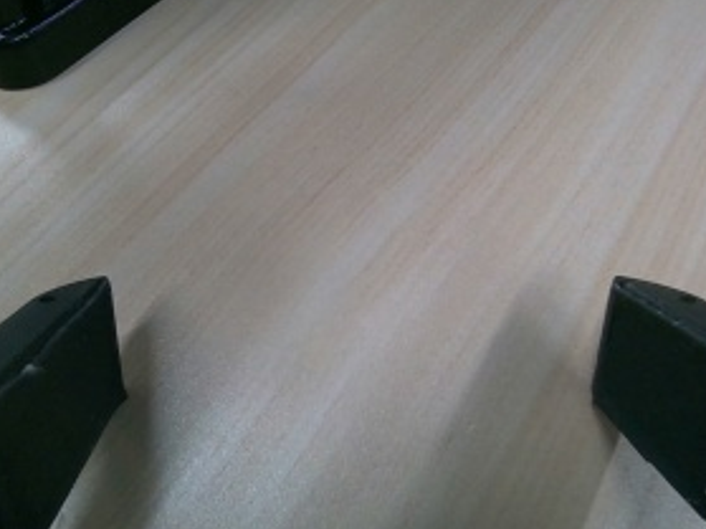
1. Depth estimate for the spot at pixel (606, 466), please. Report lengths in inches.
3.9 inches.
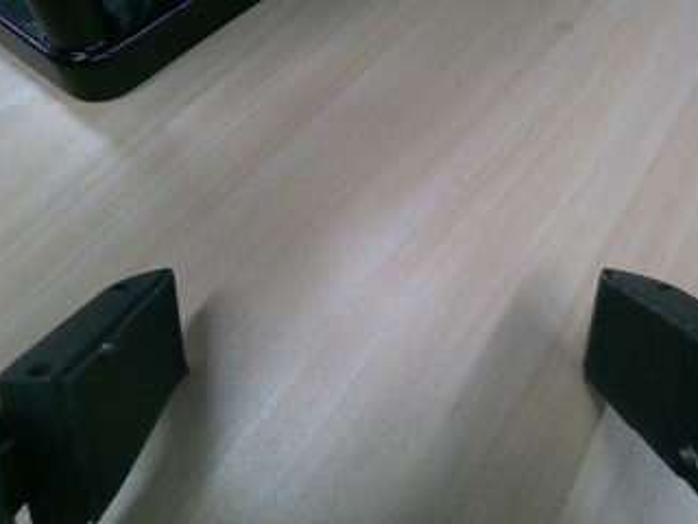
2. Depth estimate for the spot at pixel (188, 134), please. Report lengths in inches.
5.1 inches.
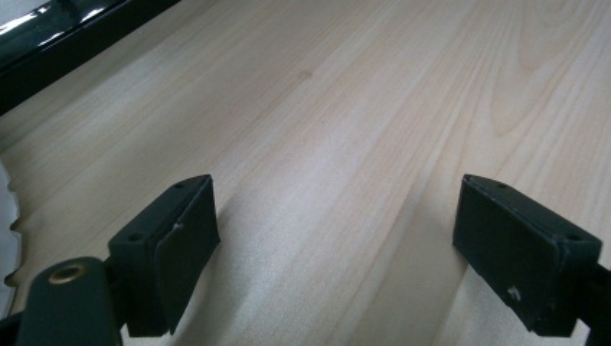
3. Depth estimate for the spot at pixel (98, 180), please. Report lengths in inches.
4.4 inches.
